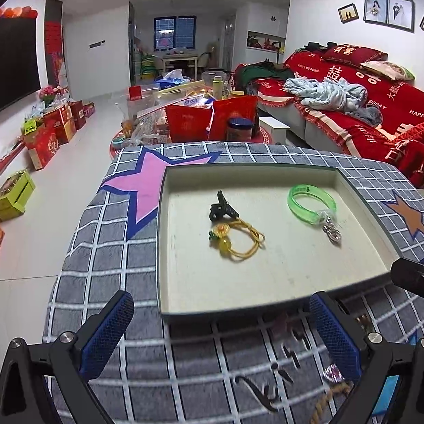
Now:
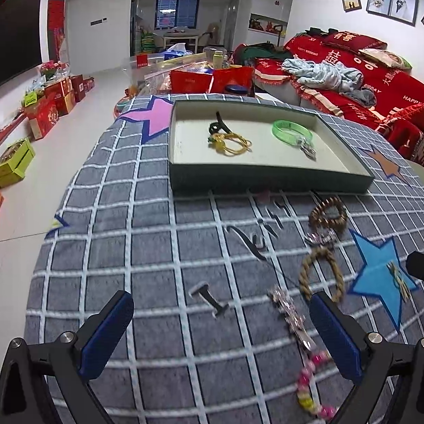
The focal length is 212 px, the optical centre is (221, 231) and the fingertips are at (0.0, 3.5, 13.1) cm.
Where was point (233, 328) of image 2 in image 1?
out of view
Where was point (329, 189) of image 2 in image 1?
[355, 292]
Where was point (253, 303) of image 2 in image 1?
out of view
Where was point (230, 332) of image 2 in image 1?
out of view
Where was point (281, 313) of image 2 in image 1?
out of view
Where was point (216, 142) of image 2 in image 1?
[220, 240]
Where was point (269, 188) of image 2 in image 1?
[286, 311]
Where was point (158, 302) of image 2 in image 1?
out of view
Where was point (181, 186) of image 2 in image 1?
[178, 323]
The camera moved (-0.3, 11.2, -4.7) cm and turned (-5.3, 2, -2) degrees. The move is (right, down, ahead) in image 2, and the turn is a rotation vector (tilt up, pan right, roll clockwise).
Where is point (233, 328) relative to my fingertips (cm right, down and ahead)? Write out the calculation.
Match in image 1: out of view, so can't triangulate
Depth ≈ 14.7 cm
Right of the camera ≈ 0.9 cm
Down from the camera ≈ 7.2 cm
From the fingertips = (right, down, depth) - fingertips = (0.9, 7.2, 14.7) - (0.0, 3.5, 13.1) = (0.9, 3.7, 1.6) cm
Between the fingers? no
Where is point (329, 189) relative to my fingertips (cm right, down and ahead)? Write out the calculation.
Match in image 1: (355, 292)
Lens distortion: too large to triangulate
Depth ≈ 25.5 cm
Right of the camera ≈ 14.6 cm
Down from the camera ≈ -5.8 cm
From the fingertips = (right, down, depth) - fingertips = (14.6, -5.8, 25.5) - (0.0, 3.5, 13.1) = (14.6, -9.3, 12.4) cm
Between the fingers? no
